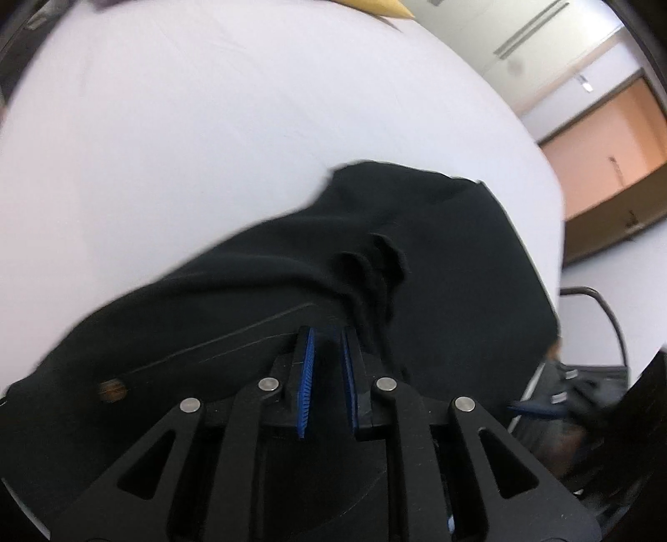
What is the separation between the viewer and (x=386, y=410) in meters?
0.07

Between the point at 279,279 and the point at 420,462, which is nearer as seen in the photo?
the point at 420,462

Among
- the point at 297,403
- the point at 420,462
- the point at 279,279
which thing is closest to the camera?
the point at 420,462

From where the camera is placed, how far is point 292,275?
13.5 centimetres

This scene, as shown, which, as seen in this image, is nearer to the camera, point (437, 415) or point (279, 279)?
point (437, 415)

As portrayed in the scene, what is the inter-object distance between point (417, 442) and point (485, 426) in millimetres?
24

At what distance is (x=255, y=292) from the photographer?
129mm

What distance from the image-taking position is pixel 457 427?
0.189 ft

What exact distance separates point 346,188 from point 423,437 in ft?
0.54

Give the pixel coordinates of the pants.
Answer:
(375, 267)

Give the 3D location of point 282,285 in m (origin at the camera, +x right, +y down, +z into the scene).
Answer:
(-0.023, 0.005, 0.133)

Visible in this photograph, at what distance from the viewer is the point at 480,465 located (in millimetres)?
42

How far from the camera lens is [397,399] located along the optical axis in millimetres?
68

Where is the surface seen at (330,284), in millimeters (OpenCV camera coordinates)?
(3, 5, 142)

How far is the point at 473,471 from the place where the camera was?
4.1cm

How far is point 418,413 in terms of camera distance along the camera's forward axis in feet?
0.20

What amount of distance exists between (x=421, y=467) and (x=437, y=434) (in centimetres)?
2.3

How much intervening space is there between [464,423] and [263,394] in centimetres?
6.0
